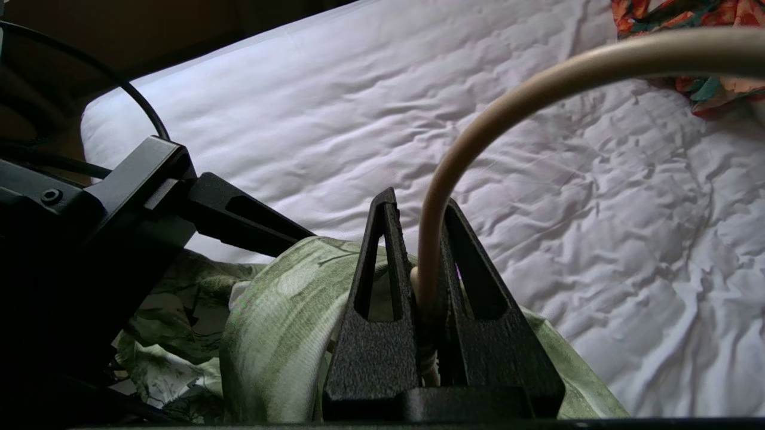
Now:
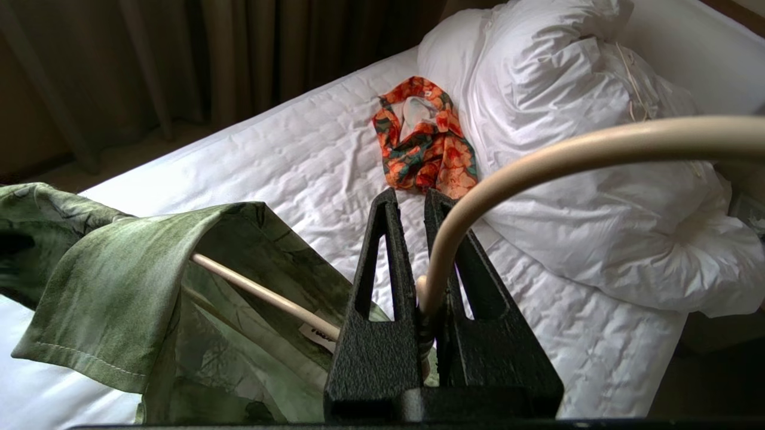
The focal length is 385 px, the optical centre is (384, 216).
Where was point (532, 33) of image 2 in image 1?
out of view
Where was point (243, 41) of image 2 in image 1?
out of view
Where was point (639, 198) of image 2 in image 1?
out of view
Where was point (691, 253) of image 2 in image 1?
out of view
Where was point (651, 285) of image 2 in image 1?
out of view
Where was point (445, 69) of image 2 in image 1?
out of view
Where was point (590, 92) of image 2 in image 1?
out of view
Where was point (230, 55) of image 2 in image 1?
out of view
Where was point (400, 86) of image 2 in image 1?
out of view
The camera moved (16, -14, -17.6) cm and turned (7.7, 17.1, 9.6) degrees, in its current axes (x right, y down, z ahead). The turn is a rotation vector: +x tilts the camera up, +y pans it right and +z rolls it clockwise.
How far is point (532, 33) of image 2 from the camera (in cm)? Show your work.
In image 1: out of view, so can't triangulate
Depth by eye ≈ 90.4 cm
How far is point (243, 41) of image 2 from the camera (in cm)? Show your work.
In image 1: out of view, so can't triangulate
Depth by eye ≈ 150.8 cm
